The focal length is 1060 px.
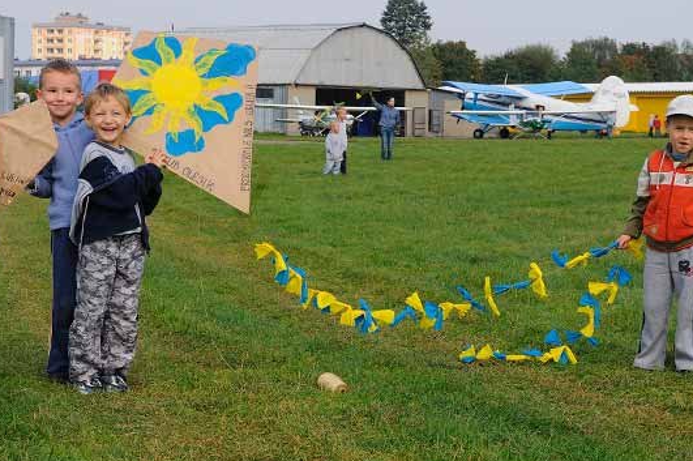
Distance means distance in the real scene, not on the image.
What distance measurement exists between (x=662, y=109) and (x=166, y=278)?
7174cm

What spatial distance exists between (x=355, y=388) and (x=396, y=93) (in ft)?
211

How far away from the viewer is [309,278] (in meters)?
11.3

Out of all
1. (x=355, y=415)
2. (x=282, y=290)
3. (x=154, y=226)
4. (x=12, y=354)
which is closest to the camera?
(x=355, y=415)

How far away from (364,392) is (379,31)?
63312 mm

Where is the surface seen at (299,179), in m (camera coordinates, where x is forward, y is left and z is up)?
(23.69, 1.05, 1.14)

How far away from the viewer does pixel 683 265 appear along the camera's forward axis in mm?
7286

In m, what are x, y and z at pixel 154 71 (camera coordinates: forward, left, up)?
(6.61, 1.20, 1.00)

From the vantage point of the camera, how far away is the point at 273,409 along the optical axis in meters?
6.00

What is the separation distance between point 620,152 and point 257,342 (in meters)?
27.9

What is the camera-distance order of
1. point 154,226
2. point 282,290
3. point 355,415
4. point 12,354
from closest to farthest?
point 355,415 < point 12,354 < point 282,290 < point 154,226

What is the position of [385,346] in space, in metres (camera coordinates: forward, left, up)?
(8.00, -0.29, -0.87)

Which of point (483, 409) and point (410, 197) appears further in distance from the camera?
point (410, 197)

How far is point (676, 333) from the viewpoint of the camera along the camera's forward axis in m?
7.29

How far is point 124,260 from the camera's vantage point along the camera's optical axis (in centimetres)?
634

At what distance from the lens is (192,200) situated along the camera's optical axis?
1946cm

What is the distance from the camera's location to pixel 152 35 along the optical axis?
6.65 meters

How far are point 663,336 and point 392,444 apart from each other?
2757 mm

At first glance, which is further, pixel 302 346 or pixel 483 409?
pixel 302 346

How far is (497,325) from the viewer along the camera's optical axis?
28.9ft

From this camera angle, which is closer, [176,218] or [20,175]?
[20,175]

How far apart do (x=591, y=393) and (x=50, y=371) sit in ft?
11.2

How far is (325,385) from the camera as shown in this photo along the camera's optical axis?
6516 mm
